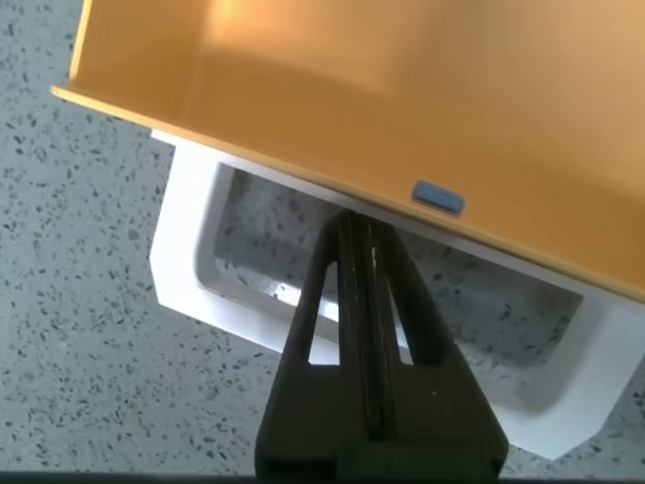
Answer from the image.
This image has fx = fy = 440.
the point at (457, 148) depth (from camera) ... 134 mm
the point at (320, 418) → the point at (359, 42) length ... 115 mm
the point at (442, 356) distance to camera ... 80 mm
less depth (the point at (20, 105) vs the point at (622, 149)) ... The point at (622, 149)
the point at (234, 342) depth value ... 182 mm
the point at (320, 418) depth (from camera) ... 68 mm
